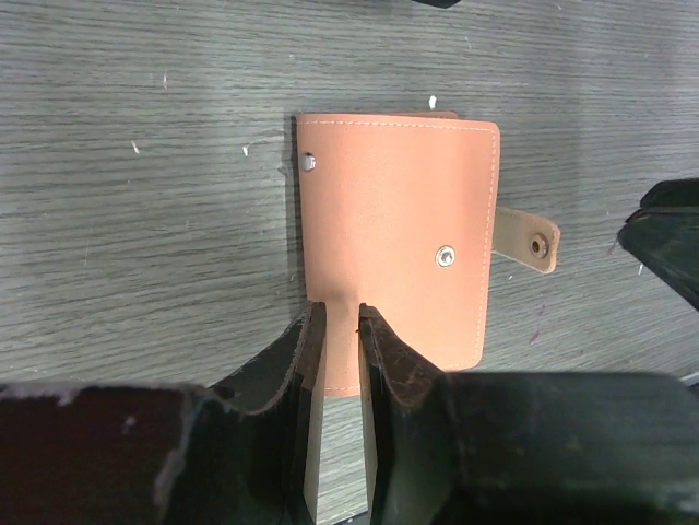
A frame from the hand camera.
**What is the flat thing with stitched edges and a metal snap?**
A wallet or card holder.

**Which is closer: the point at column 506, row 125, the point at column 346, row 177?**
The point at column 346, row 177.

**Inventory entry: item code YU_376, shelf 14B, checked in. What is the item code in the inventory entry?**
The item code is YU_376.

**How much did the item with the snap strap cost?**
Can't tell from the photo.

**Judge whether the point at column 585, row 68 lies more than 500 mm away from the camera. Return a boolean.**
False

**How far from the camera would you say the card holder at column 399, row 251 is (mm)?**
161 mm.

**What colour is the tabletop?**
The tabletop is grey.

